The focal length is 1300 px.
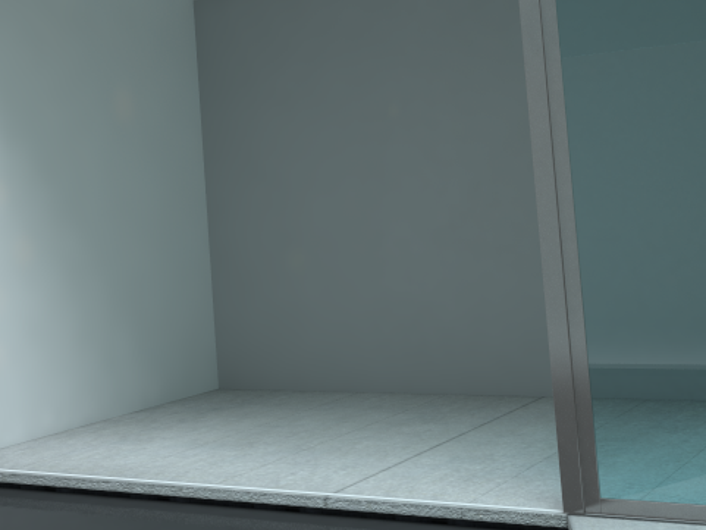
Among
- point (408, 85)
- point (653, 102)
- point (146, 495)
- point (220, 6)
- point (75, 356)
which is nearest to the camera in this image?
point (653, 102)

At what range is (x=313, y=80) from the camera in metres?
6.32

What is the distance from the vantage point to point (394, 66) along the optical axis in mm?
6118

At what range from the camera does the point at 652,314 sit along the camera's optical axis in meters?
3.67

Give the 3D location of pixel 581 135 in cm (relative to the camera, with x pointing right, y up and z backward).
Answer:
(63, 36, -371)

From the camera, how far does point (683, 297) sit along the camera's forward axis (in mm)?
3628

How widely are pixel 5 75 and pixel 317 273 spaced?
1870 millimetres

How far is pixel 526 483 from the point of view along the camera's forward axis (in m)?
4.22

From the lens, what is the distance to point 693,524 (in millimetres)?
3642

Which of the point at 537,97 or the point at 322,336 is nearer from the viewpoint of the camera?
the point at 537,97

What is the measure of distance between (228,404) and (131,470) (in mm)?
1472

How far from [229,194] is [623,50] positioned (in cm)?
325

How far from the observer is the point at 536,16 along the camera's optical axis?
12.2ft

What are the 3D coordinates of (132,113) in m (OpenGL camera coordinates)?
(-1.04, 0.71, -6.11)

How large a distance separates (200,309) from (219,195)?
22.8 inches

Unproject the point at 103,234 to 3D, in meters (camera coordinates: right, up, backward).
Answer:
(-1.13, 0.13, -5.89)

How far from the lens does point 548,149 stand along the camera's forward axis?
12.3ft

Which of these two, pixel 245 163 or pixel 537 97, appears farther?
pixel 245 163

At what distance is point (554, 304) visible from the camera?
378 centimetres

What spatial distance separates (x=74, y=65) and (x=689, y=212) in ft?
10.2

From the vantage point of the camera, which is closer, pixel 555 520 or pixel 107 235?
pixel 555 520

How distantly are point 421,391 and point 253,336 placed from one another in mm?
925

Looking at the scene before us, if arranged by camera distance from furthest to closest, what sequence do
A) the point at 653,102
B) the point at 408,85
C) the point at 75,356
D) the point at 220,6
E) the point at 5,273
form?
the point at 220,6
the point at 408,85
the point at 75,356
the point at 5,273
the point at 653,102
